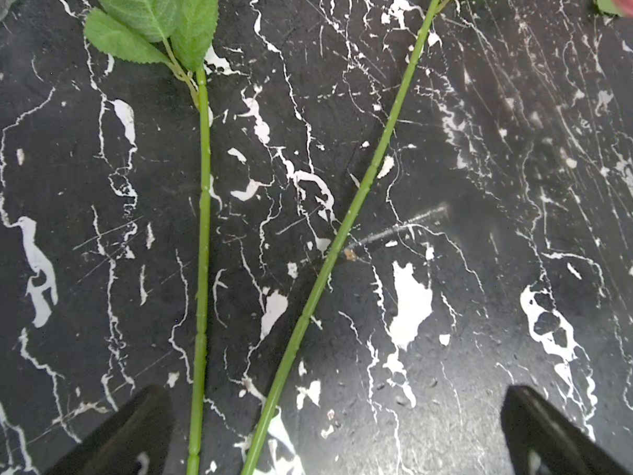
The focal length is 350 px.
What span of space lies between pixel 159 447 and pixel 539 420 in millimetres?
93

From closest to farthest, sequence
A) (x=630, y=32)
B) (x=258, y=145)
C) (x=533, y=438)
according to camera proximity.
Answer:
(x=533, y=438) → (x=258, y=145) → (x=630, y=32)

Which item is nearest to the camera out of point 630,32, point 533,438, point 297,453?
point 533,438

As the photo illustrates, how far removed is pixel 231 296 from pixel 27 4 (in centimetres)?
19.9

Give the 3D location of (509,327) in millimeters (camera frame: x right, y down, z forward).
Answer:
(110, 47, 196)

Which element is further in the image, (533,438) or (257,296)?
(257,296)

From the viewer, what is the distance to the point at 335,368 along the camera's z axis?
18.8 cm

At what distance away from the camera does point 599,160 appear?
0.701ft

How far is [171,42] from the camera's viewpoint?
7.50 inches

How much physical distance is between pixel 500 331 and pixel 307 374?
10.9 cm

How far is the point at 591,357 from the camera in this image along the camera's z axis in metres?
0.20

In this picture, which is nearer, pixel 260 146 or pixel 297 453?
pixel 297 453

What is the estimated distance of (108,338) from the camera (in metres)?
0.18

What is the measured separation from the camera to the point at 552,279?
201 millimetres

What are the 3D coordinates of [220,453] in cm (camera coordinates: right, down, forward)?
(-4.5, 9.5, 17.9)

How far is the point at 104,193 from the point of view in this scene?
0.19 meters

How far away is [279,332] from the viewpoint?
188 millimetres

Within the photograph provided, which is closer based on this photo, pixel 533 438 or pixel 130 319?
pixel 533 438

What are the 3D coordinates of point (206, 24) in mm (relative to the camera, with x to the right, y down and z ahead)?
(-57, -105, 180)

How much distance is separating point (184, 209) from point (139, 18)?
0.10 metres

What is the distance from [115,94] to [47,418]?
155 mm

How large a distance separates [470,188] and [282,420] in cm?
15.8

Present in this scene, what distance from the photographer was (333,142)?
20.5 centimetres
